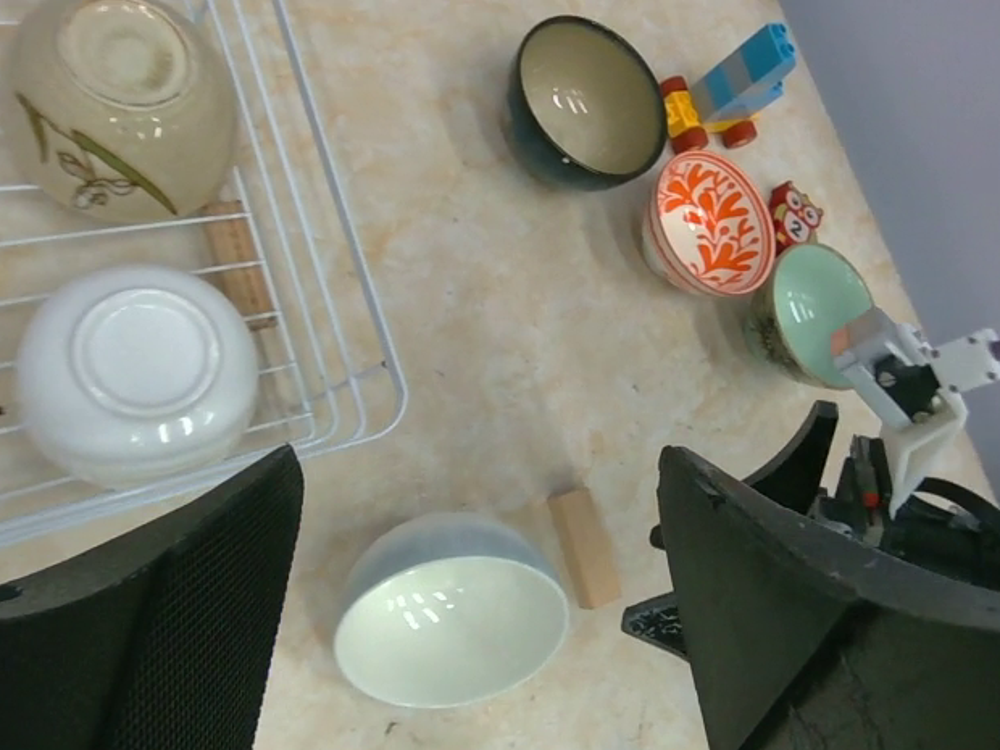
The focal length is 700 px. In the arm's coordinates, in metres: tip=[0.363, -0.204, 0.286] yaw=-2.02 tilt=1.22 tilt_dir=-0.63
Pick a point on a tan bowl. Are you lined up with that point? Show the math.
Tan bowl: at (120, 105)
Where the gripper would land if it went straight down: (269, 543)
Error right in the image ≈ -0.099 m
Error up in the image ≈ 0.184 m
Image right, in the arm's axes = (cos(yaw), sin(yaw)) = (cos(-2.02), sin(-2.02)) = (-0.434, -0.901)
Image up, in the arm's axes = (-sin(yaw), cos(yaw)) = (0.901, -0.434)
Move = error right × image right + error up × image up = -0.099 × (-0.434, -0.901) + 0.184 × (0.901, -0.434) = (0.209, 0.009) m
Goal = tip + move = (0.363, -0.204) + (0.209, 0.009) = (0.572, -0.195) m
Distance to move = √(0.209² + 0.009²) = 0.209 m
Lined up (within 0.02 m)? 0.209 ≥ 0.02, so no
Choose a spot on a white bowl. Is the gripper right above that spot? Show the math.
White bowl: at (137, 376)
Where the gripper would land if it went straight down: (269, 543)
Error right in the image ≈ -0.075 m
Error up in the image ≈ 0.063 m
Image right, in the arm's axes = (cos(yaw), sin(yaw)) = (cos(-2.02), sin(-2.02)) = (-0.434, -0.901)
Image up, in the arm's axes = (-sin(yaw), cos(yaw)) = (0.901, -0.434)
Move = error right × image right + error up × image up = -0.075 × (-0.434, -0.901) + 0.063 × (0.901, -0.434) = (0.089, 0.040) m
Goal = tip + move = (0.363, -0.204) + (0.089, 0.040) = (0.452, -0.164) m
Distance to move = √(0.089² + 0.040²) = 0.098 m
Lined up (within 0.02 m)? 0.098 ≥ 0.02, so no
